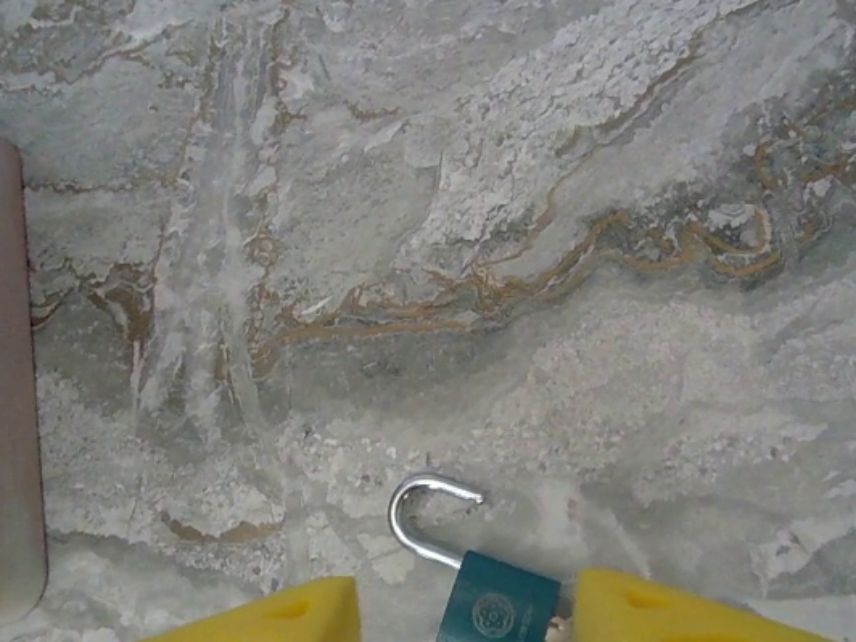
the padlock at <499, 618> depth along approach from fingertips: 4.0 cm
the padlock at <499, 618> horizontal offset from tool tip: right 0.8 cm
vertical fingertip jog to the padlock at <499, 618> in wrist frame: down 4.6 cm
